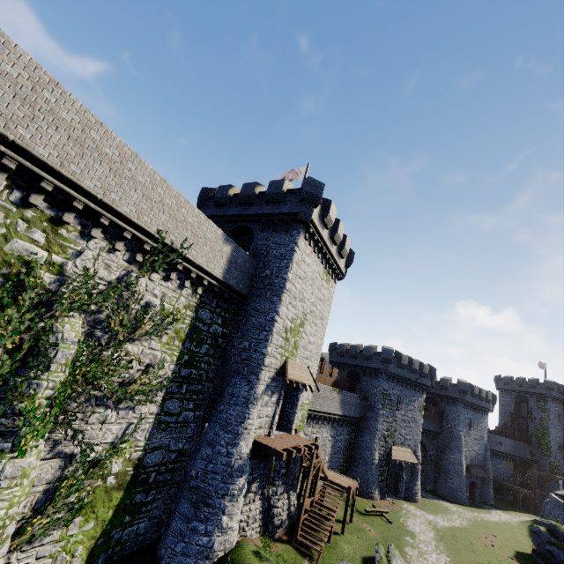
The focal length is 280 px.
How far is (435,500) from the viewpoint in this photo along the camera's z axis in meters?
39.1

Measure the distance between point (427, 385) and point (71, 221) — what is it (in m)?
44.8

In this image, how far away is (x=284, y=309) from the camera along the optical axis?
725 inches

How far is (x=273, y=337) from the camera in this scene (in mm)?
17516

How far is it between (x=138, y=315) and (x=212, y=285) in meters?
4.86

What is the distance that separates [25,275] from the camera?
895 centimetres

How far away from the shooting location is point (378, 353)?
123ft

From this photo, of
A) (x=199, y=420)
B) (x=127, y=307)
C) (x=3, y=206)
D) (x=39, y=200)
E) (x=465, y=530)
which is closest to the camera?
(x=3, y=206)

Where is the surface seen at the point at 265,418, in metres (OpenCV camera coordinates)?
(-1.01, 8.46, 17.53)

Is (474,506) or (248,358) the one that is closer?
(248,358)

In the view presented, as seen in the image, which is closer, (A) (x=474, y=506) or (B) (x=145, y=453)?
(B) (x=145, y=453)

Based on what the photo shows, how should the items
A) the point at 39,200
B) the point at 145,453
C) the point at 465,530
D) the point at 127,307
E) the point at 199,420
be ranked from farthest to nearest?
the point at 465,530 → the point at 199,420 → the point at 145,453 → the point at 127,307 → the point at 39,200

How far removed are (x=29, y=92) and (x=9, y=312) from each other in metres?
6.61

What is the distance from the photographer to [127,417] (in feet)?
41.5

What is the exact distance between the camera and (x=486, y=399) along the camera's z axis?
48.7 metres

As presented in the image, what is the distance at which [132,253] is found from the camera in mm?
12203

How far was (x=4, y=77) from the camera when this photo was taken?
7.95 metres

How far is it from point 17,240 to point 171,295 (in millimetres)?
6313

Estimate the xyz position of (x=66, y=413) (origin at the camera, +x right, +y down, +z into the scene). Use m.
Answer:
(-7.74, 4.73, 10.12)

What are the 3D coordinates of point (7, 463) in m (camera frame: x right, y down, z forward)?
(-8.14, 5.37, 8.37)

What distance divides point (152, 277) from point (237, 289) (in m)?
5.80

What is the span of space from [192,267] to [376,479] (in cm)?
3377

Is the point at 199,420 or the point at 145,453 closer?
the point at 145,453
